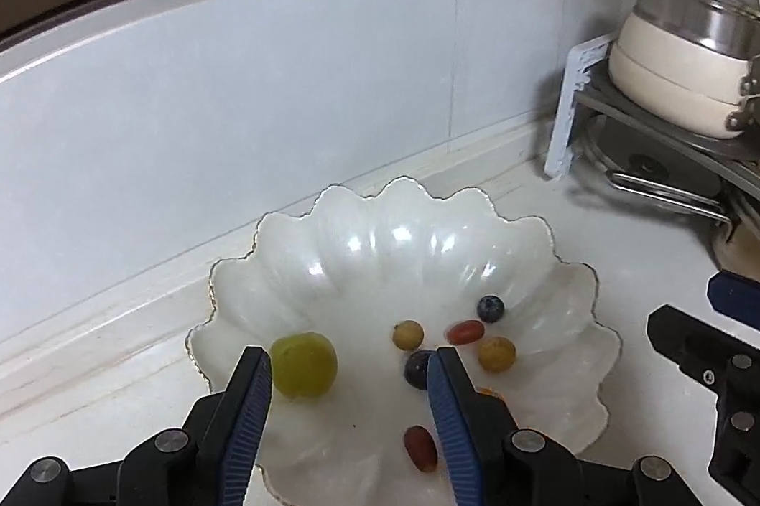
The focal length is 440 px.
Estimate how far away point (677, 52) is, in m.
0.30
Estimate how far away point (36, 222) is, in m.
0.25
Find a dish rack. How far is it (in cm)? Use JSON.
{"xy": [587, 87], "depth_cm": 39.8}
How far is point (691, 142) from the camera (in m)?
0.32
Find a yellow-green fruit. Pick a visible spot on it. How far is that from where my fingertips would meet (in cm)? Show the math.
Where the fingertips would meet: at (349, 360), depth ~ 13.1 cm
Yellow-green fruit: at (304, 362), depth ~ 28.1 cm
Ahead = object depth - fingertip depth = 28.1 - 13.1 = 15.0 cm
Right of the fingertips ~ -3.0 cm
Down from the fingertips ~ 4.1 cm
Distance = sqrt(ahead**2 + right**2 + down**2) = sqrt(15.0**2 + (-3.0)**2 + 4.1**2) = 15.8 cm
